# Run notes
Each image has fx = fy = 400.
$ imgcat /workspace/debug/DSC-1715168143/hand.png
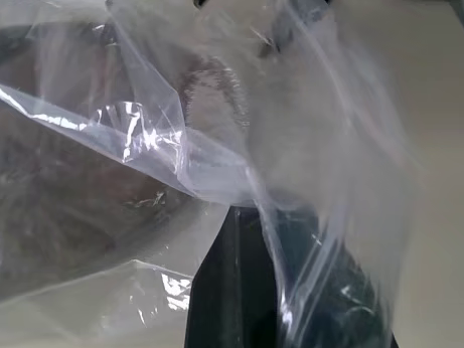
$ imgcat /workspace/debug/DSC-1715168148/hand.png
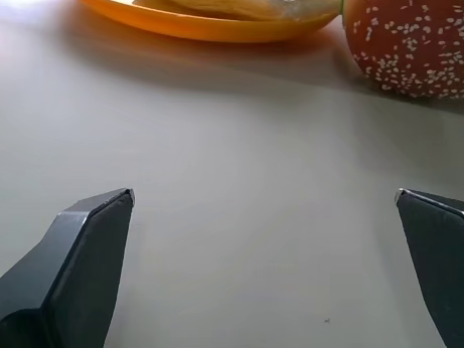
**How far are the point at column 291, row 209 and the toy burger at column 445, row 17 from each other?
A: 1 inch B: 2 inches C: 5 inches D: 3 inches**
C

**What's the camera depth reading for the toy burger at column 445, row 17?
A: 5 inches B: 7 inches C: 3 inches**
B

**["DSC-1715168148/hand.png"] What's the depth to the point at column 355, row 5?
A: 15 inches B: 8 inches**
B

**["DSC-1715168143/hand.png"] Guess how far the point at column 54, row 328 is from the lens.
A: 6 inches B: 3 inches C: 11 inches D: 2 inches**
A

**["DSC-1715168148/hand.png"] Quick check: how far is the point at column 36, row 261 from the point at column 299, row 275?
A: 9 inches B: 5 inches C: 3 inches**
C

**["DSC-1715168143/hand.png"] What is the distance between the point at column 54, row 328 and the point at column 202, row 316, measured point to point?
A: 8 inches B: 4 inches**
B

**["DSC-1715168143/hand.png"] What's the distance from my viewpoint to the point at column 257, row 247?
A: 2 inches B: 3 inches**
B

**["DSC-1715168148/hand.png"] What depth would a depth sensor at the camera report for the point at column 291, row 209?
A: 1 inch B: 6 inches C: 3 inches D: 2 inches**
B

